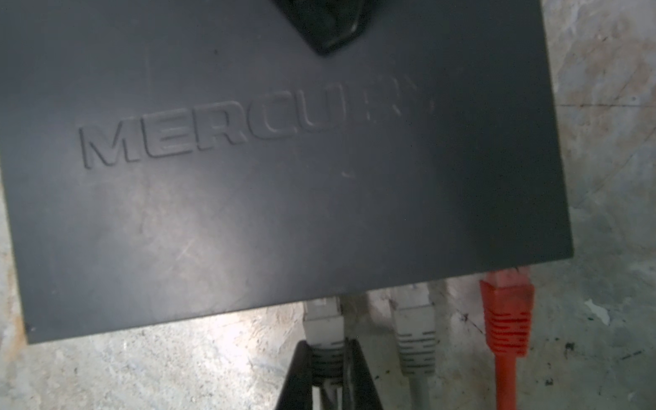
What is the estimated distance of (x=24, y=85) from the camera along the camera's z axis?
0.272ft

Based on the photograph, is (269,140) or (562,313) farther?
(562,313)

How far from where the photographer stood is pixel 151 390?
4.29 inches

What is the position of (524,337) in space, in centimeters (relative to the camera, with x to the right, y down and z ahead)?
(6.3, 4.0, 9.3)

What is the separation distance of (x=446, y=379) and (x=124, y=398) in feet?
0.40

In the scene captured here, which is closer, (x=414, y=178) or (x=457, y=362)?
(x=414, y=178)

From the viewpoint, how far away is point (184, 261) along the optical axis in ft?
0.27

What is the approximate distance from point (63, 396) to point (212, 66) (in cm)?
12.8

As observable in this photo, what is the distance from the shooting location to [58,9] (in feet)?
0.27

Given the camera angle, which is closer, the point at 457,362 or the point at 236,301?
the point at 236,301

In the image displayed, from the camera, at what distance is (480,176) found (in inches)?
3.33

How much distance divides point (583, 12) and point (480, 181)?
0.258 ft

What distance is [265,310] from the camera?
10.7 cm

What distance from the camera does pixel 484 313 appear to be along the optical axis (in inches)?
3.94

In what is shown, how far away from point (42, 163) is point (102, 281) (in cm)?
3.8

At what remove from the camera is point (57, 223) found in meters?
0.09

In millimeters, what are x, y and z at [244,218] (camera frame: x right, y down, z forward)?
(-25, 3, 83)

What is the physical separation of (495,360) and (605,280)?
5.2 centimetres

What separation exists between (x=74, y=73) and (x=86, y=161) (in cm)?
2.5

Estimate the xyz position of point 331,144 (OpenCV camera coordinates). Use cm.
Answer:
(0.1, -1.7, 8.3)

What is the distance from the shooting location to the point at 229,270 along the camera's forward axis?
3.30 inches
